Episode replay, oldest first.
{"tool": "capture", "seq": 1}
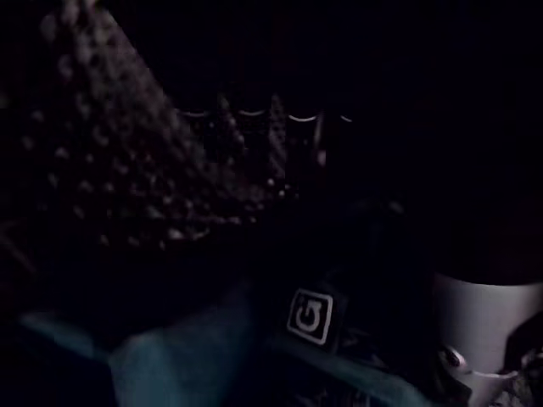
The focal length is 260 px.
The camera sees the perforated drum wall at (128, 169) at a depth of 6.1 cm.
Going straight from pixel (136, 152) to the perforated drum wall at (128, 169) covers 0.5 cm.
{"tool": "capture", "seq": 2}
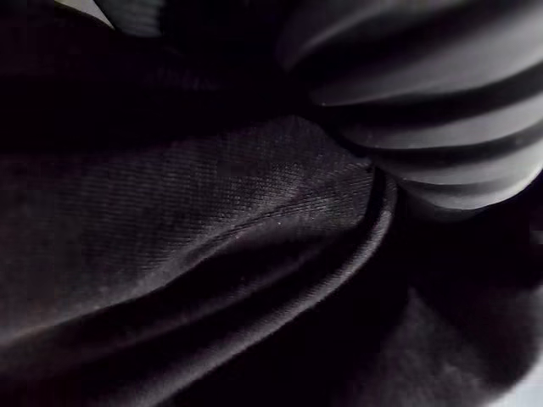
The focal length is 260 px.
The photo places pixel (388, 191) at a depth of 8.3 cm.
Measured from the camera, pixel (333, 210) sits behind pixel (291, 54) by 2.3 cm.
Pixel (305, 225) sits 7.1 cm from the camera.
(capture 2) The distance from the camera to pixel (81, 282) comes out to 4.7 cm.
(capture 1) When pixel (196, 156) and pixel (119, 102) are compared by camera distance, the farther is pixel (196, 156).
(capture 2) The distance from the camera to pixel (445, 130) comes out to 4.6 cm.
